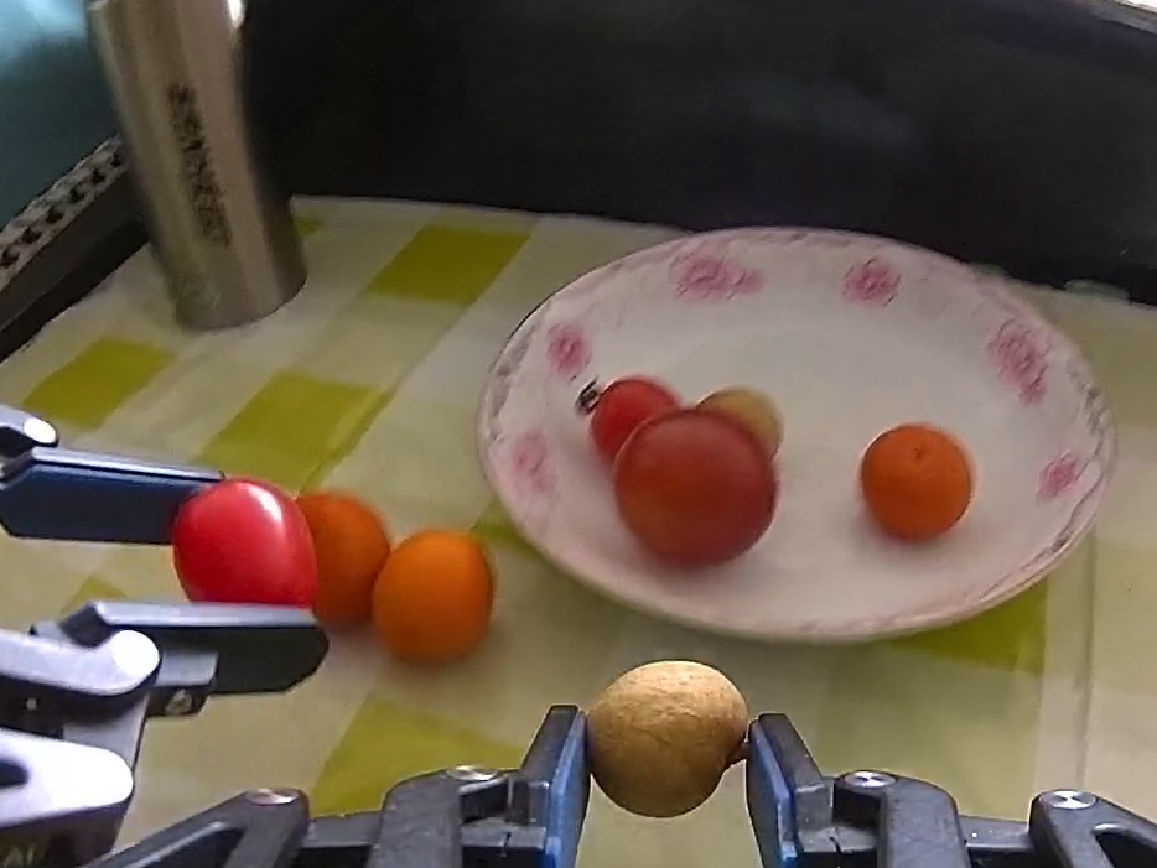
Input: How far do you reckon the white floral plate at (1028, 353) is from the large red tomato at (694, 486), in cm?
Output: 12.9 centimetres
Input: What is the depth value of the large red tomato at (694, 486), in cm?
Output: 22.4 centimetres
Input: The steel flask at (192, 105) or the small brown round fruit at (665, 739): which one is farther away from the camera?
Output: the steel flask
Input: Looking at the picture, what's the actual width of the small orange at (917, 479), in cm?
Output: 3.1 centimetres
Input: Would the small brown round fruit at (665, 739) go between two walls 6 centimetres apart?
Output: yes
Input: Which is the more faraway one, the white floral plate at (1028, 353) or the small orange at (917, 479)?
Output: the white floral plate
